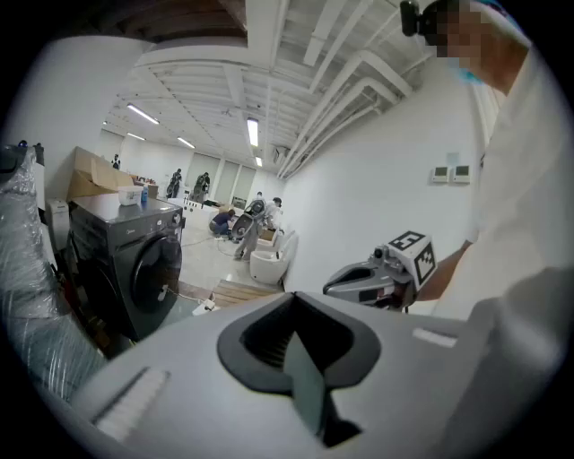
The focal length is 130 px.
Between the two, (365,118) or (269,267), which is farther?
(269,267)

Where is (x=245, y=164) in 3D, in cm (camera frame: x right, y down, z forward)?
(-177.5, -252.9, 494.8)

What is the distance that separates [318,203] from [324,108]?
1281 millimetres

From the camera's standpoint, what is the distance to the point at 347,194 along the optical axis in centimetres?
137.6

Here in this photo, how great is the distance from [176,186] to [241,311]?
5.968 metres

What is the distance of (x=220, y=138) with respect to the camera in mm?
3641

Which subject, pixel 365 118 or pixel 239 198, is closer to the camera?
pixel 365 118

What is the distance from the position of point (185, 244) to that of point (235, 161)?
3819mm

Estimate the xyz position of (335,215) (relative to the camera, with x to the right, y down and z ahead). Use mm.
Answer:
(528, -142, 1506)

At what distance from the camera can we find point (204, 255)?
2.280 metres

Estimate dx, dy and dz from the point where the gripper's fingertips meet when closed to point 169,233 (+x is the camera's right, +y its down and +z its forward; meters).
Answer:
(-0.789, -0.017, 0.593)

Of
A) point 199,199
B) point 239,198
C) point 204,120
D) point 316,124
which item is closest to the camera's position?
point 316,124

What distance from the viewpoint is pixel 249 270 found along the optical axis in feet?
7.981

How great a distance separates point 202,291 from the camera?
1.216 meters

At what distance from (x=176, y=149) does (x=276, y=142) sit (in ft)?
14.311

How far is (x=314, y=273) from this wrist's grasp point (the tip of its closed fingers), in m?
1.594

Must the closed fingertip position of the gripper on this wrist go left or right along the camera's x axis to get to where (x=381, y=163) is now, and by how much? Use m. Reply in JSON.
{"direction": "right", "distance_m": 0.782}

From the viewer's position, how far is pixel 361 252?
100.2 cm

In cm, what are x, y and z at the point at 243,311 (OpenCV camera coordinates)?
(-2.8, 5.1, 7.2)

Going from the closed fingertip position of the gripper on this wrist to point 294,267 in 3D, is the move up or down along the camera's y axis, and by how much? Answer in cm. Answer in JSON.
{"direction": "down", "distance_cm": 62.4}

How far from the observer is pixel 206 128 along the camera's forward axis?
3.083 meters

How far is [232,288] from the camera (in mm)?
1652

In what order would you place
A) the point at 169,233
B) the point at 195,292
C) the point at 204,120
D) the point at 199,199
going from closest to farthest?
the point at 169,233 → the point at 195,292 → the point at 204,120 → the point at 199,199

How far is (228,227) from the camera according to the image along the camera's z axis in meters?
3.303

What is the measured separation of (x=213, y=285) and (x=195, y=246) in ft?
4.022

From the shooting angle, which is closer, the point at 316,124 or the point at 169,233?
the point at 169,233

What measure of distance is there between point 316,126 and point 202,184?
3.785m
